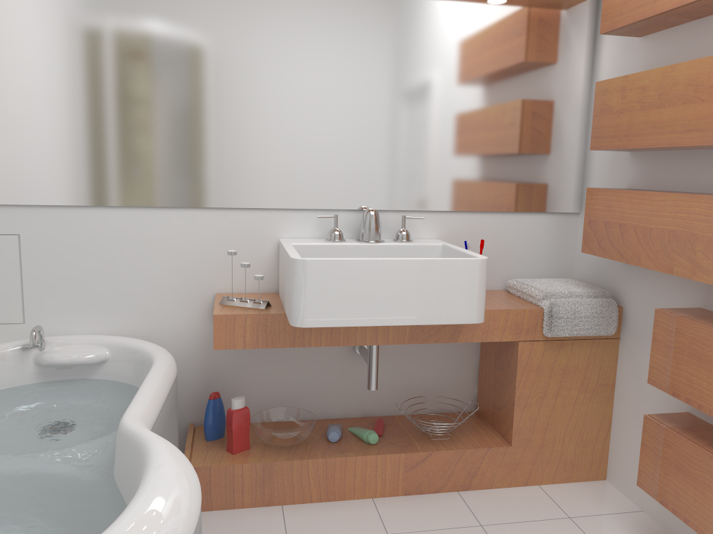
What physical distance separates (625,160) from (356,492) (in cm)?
160

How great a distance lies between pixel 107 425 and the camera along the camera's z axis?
1838 mm

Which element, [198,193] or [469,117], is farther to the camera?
[469,117]

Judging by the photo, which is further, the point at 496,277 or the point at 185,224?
the point at 496,277

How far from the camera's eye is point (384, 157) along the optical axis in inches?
96.8

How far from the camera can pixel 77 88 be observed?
7.23 ft

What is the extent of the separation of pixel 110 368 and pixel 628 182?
6.66ft

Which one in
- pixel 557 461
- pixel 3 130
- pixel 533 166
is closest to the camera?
pixel 3 130

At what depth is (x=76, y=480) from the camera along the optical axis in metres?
1.51

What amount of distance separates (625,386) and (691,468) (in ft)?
1.91

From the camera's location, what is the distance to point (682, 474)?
1.84m

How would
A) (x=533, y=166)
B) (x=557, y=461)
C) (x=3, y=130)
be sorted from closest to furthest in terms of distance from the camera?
(x=3, y=130)
(x=557, y=461)
(x=533, y=166)

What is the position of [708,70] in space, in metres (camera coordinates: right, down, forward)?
(0.98, -0.55, 1.73)

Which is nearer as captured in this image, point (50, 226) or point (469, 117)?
point (50, 226)

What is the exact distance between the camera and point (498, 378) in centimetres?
250

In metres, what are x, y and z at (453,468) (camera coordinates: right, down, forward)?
(0.36, 0.76, 2.35)

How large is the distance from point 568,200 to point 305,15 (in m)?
1.31

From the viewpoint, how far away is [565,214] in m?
2.66

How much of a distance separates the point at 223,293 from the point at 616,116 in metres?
1.57

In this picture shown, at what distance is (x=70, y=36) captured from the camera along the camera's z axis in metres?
2.17

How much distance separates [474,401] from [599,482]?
58 centimetres

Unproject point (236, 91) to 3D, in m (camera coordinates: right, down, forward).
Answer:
(-0.45, -0.65, 2.31)

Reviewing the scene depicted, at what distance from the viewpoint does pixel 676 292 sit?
209 centimetres
